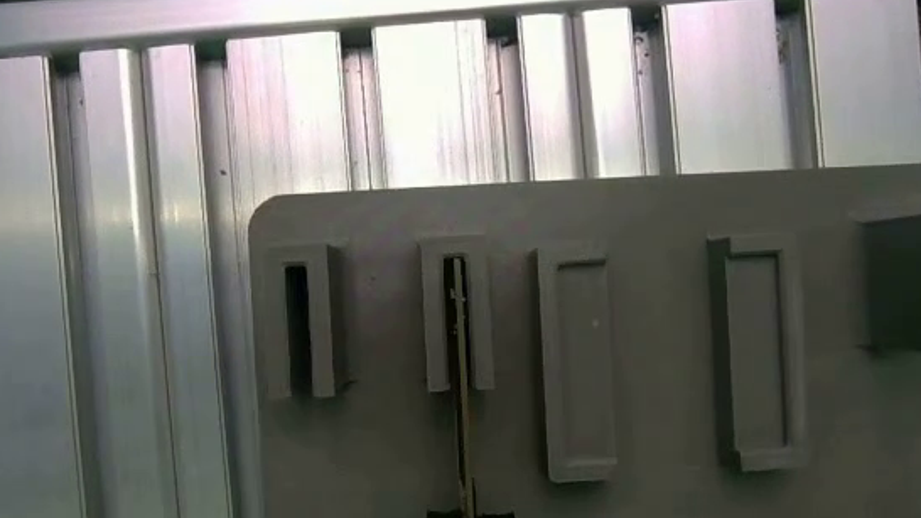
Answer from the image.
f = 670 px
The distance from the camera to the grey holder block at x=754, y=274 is 16 cm.
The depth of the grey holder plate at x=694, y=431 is 17 cm.
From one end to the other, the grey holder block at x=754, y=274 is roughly 6 cm.
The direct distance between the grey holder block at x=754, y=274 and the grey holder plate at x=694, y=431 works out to 4 cm.
